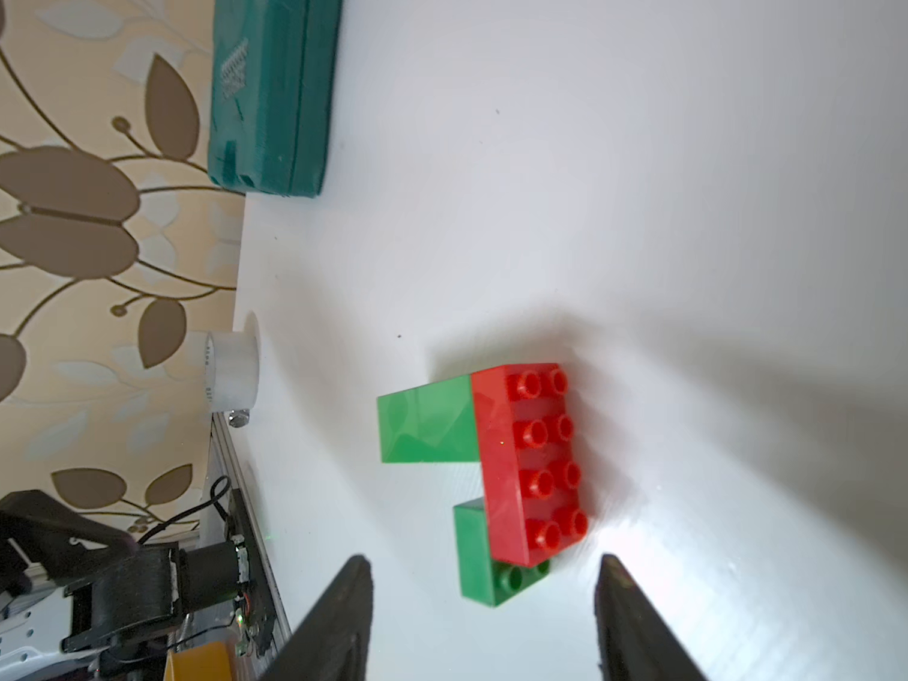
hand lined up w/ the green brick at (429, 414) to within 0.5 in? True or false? False.
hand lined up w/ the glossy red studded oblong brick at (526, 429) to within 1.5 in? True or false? True.
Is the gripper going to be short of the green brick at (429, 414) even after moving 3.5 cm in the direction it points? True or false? True.
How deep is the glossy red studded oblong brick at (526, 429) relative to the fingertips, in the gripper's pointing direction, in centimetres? Roughly 5.3 cm.
